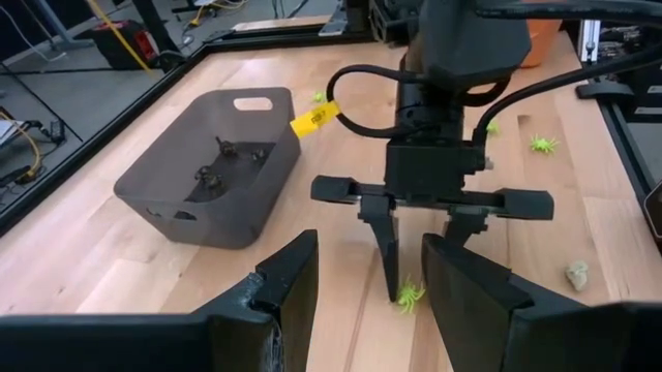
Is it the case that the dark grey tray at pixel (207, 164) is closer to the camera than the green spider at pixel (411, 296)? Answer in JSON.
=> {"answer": false}
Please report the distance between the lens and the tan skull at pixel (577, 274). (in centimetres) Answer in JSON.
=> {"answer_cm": 25.6}
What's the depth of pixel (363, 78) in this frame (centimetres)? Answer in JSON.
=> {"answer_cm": 57.2}
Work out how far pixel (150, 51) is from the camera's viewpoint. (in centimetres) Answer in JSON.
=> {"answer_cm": 335.6}
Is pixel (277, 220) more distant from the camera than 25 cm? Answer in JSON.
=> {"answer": true}
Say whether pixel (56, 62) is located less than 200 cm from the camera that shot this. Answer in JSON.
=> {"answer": false}
